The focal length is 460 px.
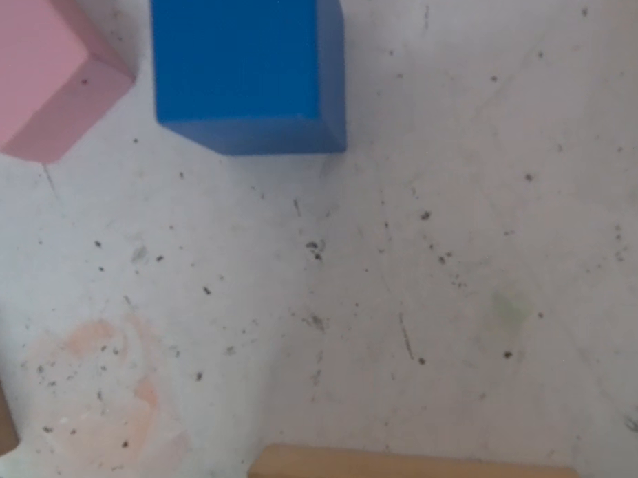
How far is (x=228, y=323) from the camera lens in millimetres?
118

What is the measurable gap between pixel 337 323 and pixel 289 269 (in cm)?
1.7

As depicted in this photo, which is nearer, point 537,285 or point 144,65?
point 537,285

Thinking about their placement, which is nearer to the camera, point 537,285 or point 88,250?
point 537,285

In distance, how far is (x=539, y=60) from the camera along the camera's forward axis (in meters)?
0.102

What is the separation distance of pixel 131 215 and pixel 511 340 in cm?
9.6

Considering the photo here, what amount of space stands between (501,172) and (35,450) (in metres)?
0.133

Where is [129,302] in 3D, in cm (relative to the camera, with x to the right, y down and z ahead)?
(-4.5, 1.6, 12.4)

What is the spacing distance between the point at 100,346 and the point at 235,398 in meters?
0.036

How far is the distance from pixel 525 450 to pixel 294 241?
7.3 cm

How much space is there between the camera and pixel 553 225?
0.328 feet

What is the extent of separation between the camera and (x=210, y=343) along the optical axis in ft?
0.389

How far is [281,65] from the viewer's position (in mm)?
85

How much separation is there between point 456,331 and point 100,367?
0.089 meters

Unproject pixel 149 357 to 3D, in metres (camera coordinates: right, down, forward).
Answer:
(-0.041, 0.028, 0.122)

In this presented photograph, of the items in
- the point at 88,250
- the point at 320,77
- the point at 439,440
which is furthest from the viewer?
the point at 88,250

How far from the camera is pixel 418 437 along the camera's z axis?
10.7 cm

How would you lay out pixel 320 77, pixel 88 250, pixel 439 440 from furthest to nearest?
pixel 88 250 → pixel 439 440 → pixel 320 77

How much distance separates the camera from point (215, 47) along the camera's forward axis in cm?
8.7

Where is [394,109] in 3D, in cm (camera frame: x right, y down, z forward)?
(1.8, -2.8, 10.9)

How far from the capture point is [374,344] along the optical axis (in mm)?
109

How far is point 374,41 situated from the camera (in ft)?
0.362
